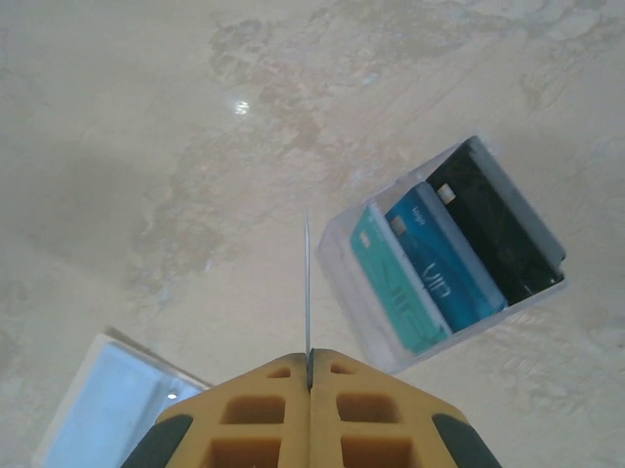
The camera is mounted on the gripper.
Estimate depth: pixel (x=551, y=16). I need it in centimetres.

32.9 cm

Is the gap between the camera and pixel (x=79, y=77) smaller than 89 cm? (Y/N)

Y

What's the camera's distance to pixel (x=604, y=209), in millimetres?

270 mm

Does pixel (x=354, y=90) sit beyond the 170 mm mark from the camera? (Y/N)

Y

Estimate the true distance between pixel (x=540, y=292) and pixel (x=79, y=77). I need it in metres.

0.479 m

